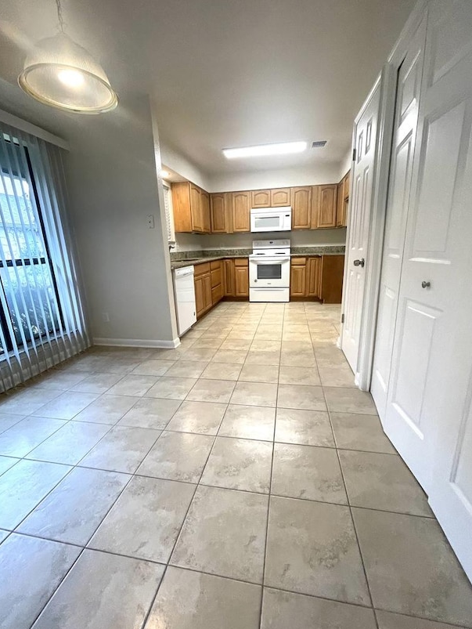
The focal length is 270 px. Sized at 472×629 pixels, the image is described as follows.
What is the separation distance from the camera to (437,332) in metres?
1.14

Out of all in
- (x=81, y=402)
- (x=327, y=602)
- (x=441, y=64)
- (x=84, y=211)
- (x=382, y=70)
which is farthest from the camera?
(x=84, y=211)

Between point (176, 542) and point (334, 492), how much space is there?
72cm

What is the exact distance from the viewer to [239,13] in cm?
163

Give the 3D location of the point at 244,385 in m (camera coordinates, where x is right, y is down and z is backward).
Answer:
(0.07, 0.59, -2.18)

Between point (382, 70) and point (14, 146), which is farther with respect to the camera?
point (14, 146)

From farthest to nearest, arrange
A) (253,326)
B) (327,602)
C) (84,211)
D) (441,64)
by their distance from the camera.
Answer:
(253,326), (84,211), (441,64), (327,602)

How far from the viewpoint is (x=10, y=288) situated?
2.20 m

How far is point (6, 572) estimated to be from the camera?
37.4 inches

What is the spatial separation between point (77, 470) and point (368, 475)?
4.90ft

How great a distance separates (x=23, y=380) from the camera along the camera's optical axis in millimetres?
2340

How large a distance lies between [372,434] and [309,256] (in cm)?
390

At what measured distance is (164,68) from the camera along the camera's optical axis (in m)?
2.08

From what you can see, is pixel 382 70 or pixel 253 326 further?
pixel 253 326

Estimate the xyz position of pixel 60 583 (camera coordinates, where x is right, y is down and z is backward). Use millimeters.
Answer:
(-609, 935, -912)

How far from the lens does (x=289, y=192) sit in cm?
506

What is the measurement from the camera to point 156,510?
1165 mm

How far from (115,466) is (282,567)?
94cm

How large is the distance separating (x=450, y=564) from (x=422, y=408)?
55 cm

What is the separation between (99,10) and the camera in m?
1.56

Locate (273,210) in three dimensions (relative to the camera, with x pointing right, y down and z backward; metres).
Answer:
(0.71, -1.98, -5.09)

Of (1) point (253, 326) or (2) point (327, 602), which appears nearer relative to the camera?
(2) point (327, 602)

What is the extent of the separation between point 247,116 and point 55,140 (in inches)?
78.1
